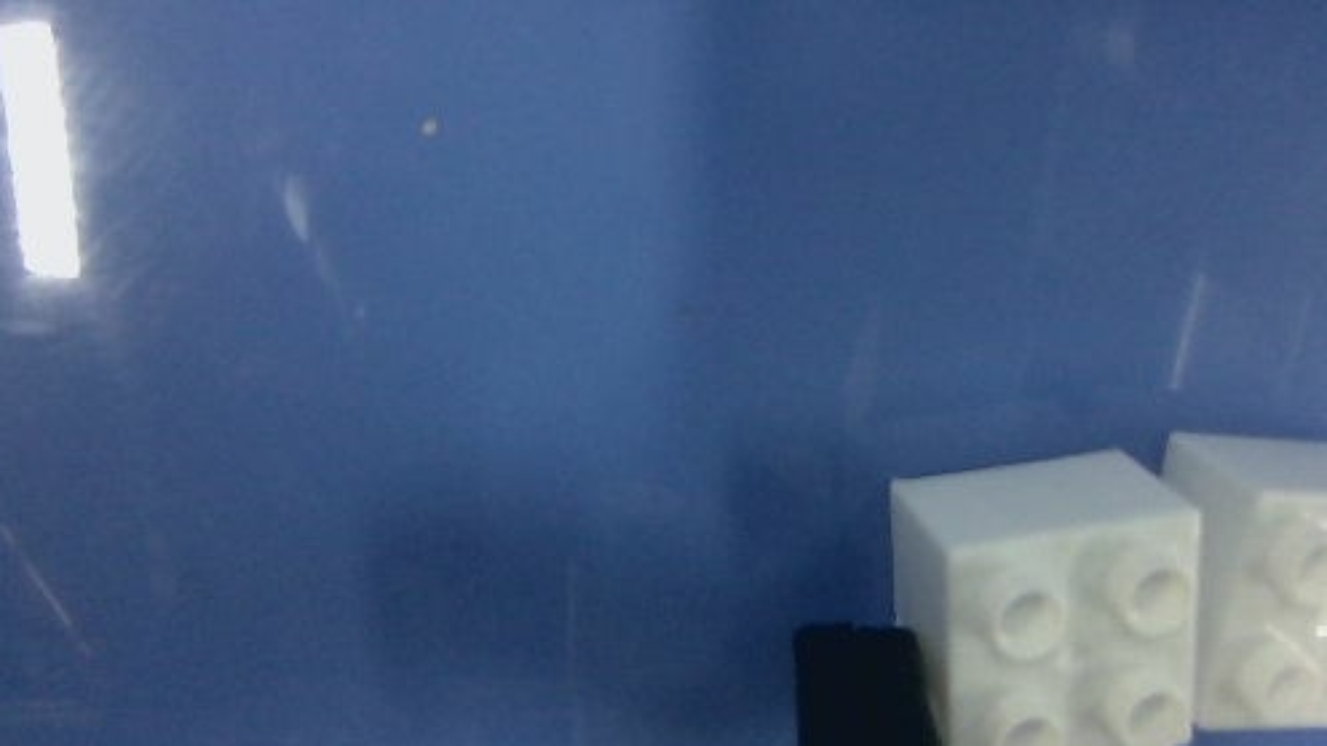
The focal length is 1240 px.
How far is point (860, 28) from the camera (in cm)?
14.5
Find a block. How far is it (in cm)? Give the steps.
Location: (1044, 576)
Edges: (898, 618), (1195, 606)
Apparent size = √((1195 - 898)² + (618 - 606)²) = 297 px
Actual size ≈ 3.6 cm
Distance = focal length × actual size / apparent size = 1240 × 3.6 / 297 = 15.0 cm
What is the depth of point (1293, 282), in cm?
16.7
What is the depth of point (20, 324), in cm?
13.0
